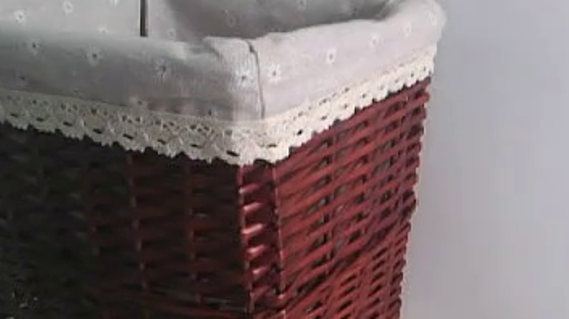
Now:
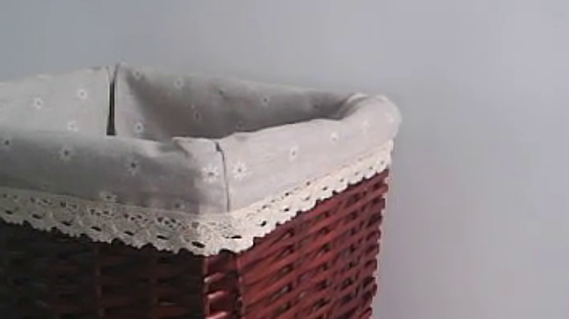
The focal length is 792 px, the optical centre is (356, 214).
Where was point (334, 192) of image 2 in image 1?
[373, 100]
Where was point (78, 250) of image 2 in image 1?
[110, 159]
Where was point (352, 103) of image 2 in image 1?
[393, 4]
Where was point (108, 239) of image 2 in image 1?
[141, 147]
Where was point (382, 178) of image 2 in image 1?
[424, 86]
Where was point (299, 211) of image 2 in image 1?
[336, 120]
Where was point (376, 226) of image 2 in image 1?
[417, 138]
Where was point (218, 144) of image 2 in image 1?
[251, 45]
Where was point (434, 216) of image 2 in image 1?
[478, 129]
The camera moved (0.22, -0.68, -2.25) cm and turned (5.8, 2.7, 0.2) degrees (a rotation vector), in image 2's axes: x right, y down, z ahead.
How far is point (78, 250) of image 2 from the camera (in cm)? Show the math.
Same point in image 1: (110, 159)
Lens distortion: small
Corrected for the turn = (110, 159) rotated by (-5.8, -2.7, -0.2) degrees = (69, 240)
Shift in y = 240 − 250 = -10 px
Pixels from centre = 240 − 214 = 26 px
Depth = (focal length × move down − pixels from centre × move ahead) ÷ shift = (792 × (-0.68) − 26 × (-2.25)) ÷ (-10) = (-538.56 − (-58.5)) ÷ (-10) = -480.06 ÷ (-10) = 48.0 cm
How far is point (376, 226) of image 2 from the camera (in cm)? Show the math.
Same point in image 1: (417, 138)
Lens distortion: small
Corrected for the turn = (417, 138) rotated by (-5.8, -2.7, -0.2) degrees = (379, 218)
Shift in y = 218 − 226 = -8 px, too small to triangulate
Estimated depth ≈ 62.9 cm
